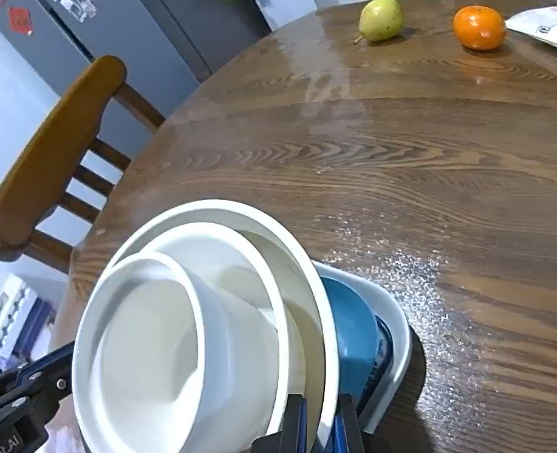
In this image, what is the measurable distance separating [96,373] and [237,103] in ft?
1.342

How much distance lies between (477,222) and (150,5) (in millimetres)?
1165

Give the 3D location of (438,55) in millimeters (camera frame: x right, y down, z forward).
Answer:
(174, -207, 374)

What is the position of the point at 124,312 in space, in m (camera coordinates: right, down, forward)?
(-0.069, 0.035, 0.153)

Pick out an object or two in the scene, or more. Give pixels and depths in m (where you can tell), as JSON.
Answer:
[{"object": "blue square bowl", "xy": [350, 330]}, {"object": "white square dish", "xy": [392, 330], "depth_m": 0.185}]

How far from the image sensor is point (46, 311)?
1381mm

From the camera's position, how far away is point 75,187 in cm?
58.1

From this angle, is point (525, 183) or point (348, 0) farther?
point (348, 0)

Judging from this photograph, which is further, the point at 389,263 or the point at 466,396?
the point at 389,263

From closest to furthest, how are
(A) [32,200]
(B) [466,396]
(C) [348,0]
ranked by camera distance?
(B) [466,396], (A) [32,200], (C) [348,0]

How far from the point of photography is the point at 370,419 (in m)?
0.162

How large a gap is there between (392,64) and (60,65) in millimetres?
1499

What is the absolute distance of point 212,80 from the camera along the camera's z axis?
579mm

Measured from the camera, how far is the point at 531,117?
10.44 inches

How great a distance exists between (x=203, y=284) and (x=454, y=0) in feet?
1.912

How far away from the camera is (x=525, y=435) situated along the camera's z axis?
0.457 ft

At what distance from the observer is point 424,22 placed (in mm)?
440

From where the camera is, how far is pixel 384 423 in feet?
0.584
